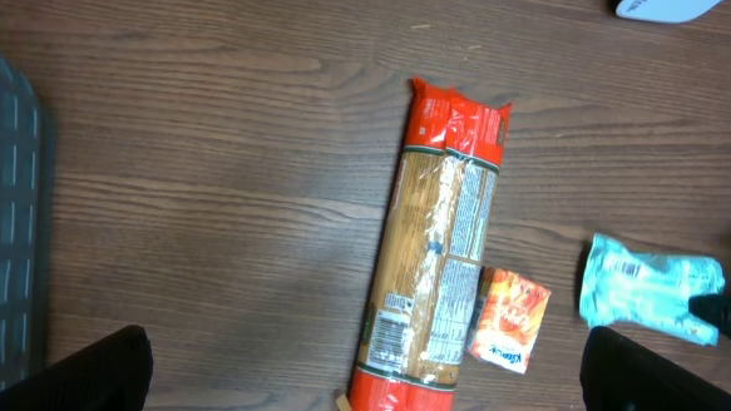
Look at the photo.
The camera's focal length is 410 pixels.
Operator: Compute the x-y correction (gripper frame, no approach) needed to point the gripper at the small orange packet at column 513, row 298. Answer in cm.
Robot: Go 12.5 cm right and 14.3 cm down.
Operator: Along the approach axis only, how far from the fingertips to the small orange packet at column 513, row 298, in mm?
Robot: Still 195 mm.
